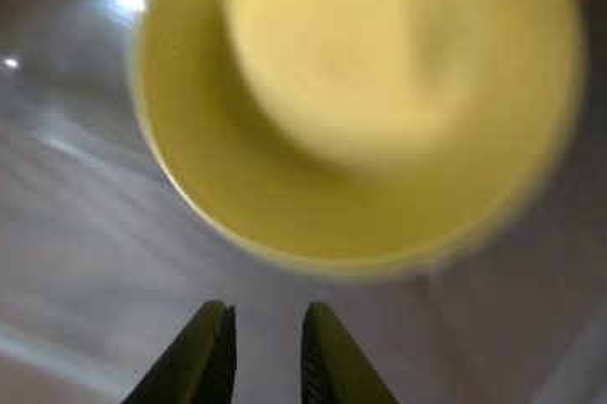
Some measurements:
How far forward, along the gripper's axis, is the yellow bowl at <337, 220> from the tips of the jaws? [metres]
0.084 m.
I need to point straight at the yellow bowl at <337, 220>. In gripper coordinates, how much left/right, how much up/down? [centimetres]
Right: 2.4 cm, then down: 2.8 cm.
